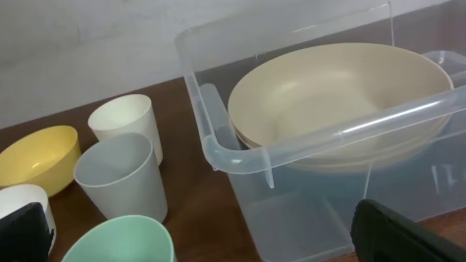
Is the beige bowl at 326,84 closer to the image's right edge than to its left edge?
Answer: Yes
Which side should I shove the beige bowl at 326,84 from, left or right, so it slides out of the frame across the closer side edge?
Answer: Left
